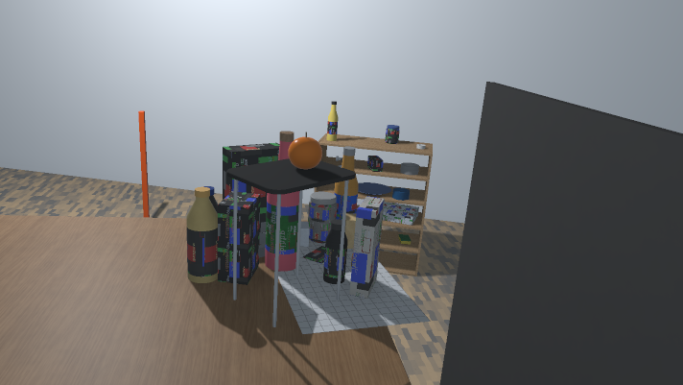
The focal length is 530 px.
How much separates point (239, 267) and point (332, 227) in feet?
0.681

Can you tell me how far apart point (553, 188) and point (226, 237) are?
0.671 metres

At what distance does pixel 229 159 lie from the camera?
4.145ft

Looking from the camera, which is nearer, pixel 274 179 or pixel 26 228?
pixel 274 179

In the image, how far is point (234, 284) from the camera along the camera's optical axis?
1.015 metres

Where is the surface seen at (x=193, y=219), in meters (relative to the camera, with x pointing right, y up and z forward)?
(-0.295, -0.053, 1.042)

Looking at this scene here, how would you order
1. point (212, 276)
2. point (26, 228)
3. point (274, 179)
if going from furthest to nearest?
point (26, 228) → point (212, 276) → point (274, 179)

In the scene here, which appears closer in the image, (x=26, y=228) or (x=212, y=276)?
(x=212, y=276)

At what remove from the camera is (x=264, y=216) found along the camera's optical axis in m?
1.349

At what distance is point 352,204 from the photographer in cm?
134.2

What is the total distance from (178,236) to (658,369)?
101.3cm

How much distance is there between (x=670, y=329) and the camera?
79.3 cm

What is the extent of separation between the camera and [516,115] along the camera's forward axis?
49.91 inches

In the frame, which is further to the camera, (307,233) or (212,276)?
(307,233)

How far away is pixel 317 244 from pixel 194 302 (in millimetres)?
391

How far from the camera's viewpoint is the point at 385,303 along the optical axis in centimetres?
105.8

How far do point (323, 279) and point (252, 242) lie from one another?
0.172m

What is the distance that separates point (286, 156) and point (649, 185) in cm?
64.9

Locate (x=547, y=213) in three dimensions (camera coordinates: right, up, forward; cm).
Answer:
(42.6, -4.4, 112.6)

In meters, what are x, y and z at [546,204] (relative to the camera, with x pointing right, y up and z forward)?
(0.426, -0.024, 1.130)

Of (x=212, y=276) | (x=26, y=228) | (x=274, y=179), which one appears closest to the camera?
(x=274, y=179)

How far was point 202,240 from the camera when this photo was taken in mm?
1052

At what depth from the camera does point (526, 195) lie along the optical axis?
3.981 feet
